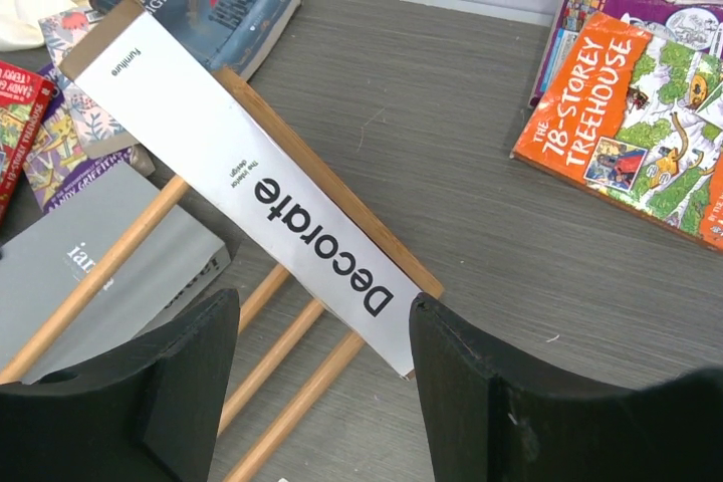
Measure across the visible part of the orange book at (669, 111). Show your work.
Physical size: about 13.5 cm
Edge pixels: (626, 208), (697, 52)
Apparent size = sqrt((697 - 626)^2 + (208 - 52)^2) = 171 px
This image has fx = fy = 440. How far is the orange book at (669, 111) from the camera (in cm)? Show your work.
Depth = focal length * physical size / apparent size = 440 * 13.5 / 171 = 34.7 cm
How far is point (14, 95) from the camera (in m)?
0.488
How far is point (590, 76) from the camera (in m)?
0.371
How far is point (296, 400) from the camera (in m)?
0.368
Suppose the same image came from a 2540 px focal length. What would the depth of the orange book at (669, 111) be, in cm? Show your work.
Depth = focal length * physical size / apparent size = 2540 * 13.5 / 171 = 200.5 cm
